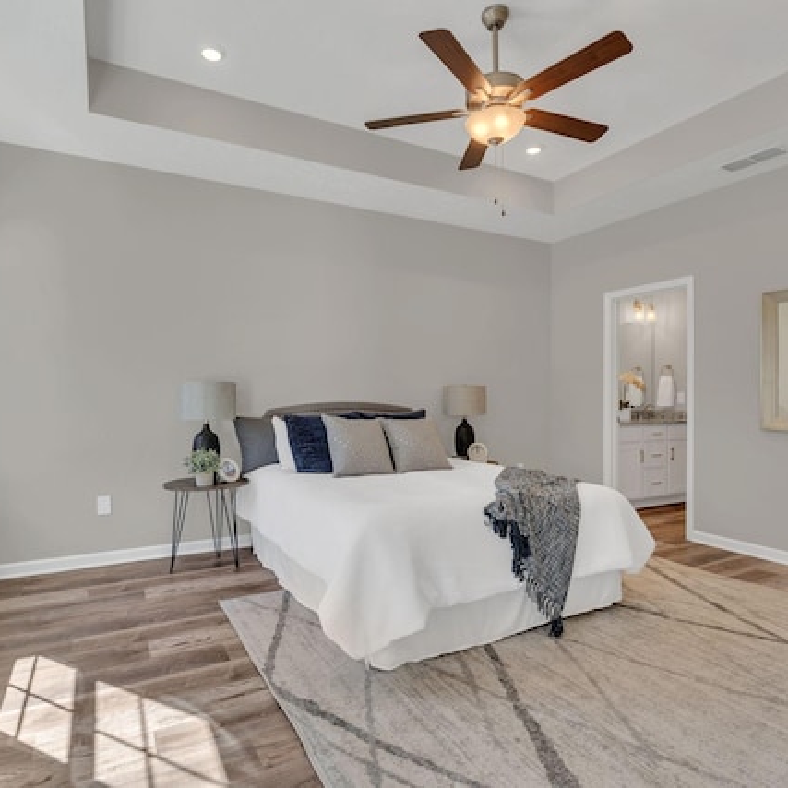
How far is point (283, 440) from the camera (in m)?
3.86
